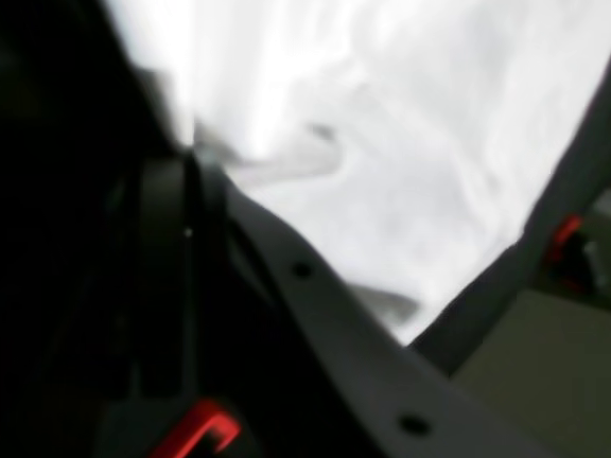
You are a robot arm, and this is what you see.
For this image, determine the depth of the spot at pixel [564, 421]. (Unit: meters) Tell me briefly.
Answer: Close to 2.04 meters.
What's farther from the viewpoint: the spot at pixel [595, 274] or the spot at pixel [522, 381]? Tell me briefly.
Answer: The spot at pixel [522, 381] is further.
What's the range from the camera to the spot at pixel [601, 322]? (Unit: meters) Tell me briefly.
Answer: Around 2.16 meters.
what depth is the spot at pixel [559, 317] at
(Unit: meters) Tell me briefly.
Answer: Somewhere near 2.21 meters.
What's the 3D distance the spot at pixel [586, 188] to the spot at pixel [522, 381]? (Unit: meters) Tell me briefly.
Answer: approx 1.71 meters
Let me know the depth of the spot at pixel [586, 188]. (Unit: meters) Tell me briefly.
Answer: The camera is 0.56 meters from the spot at pixel [586, 188].
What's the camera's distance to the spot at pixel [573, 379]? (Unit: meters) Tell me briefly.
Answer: 2.10 meters, roughly.
